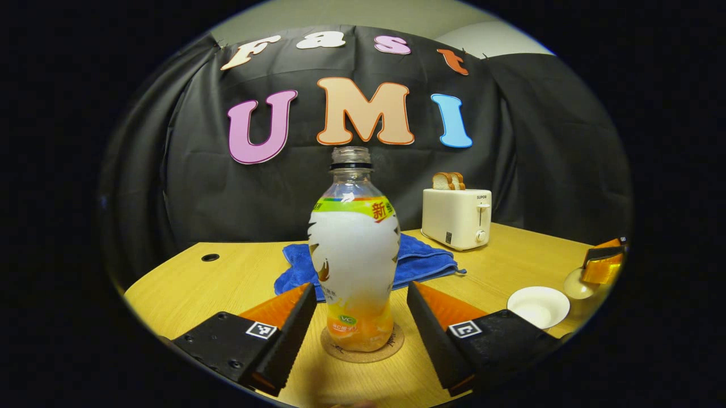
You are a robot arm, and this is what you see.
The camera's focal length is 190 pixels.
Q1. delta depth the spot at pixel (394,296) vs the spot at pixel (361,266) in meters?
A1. 0.135

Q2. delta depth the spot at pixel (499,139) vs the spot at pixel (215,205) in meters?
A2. 0.279

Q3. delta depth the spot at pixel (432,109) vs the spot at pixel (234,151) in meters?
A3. 0.171

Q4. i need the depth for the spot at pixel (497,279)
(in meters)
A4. 0.227

